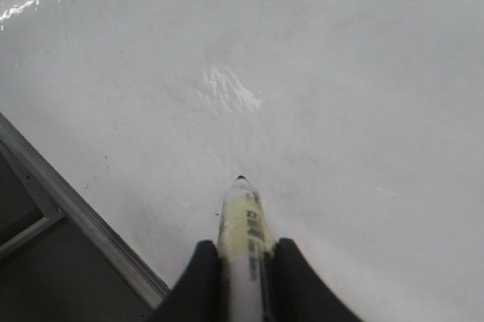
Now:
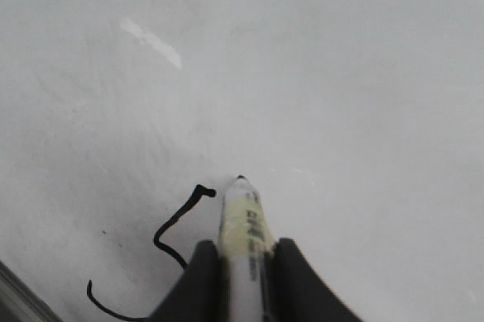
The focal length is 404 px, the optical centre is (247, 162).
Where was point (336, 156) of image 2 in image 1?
[437, 129]
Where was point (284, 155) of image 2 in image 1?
[383, 133]
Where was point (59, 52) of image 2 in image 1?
[181, 62]
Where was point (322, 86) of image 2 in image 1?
[419, 65]
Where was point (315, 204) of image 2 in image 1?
[417, 177]
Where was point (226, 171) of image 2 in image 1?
[327, 152]
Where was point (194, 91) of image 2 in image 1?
[297, 82]
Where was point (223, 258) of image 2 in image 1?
on the gripper
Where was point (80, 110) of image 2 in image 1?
[197, 109]
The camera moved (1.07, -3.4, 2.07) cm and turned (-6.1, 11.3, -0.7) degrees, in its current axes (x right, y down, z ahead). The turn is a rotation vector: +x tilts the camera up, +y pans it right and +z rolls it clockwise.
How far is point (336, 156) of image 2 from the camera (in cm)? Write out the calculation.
In image 1: (437, 129)
Lens distortion: small
Corrected for the turn = (437, 129) rotated by (6.1, -11.3, 0.7) degrees = (349, 91)
Disparity in y = 91 − 156 = -65 px
Pixels from centre = 91 − 162 = -71 px
Depth = (focal length × move down − pixels from centre × move ahead) / disparity = (404 × (-3.4) − (-71) × 2.07) / (-65) = (-1373.6 − (-146.97)) / (-65) = -1226.63 / (-65) = 18.9 cm
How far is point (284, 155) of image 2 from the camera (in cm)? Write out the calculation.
In image 1: (383, 133)
Lens distortion: small
Corrected for the turn = (383, 133) rotated by (6.1, -11.3, 0.7) degrees = (300, 93)
Disparity in y = 93 − 155 = -62 px
Pixels from centre = 93 − 162 = -69 px
Depth = (focal length × move down − pixels from centre × move ahead) / disparity = (404 × (-3.4) − (-69) × 2.07) / (-62) = (-1373.6 − (-142.83)) / (-62) = -1230.77 / (-62) = 19.9 cm
